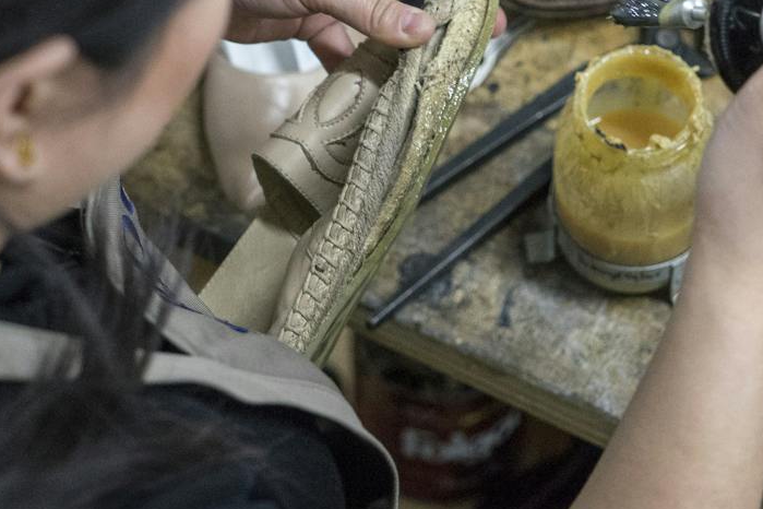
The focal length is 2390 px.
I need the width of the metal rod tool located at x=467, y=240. About 11 mm.
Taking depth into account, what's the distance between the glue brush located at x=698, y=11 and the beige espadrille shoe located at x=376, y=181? About 186 mm.
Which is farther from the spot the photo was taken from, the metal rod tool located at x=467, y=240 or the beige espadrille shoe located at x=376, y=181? The metal rod tool.
